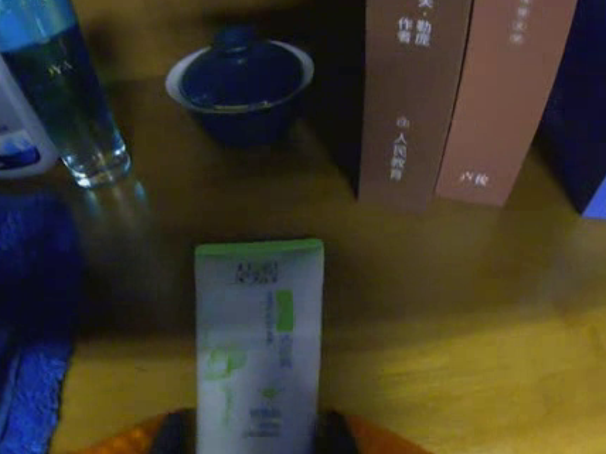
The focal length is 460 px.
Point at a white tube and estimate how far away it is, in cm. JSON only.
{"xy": [238, 436], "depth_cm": 14.3}
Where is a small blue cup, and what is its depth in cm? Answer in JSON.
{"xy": [238, 82], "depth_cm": 21.5}
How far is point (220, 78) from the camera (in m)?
0.22
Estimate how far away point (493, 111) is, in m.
0.16
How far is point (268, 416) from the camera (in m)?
0.15
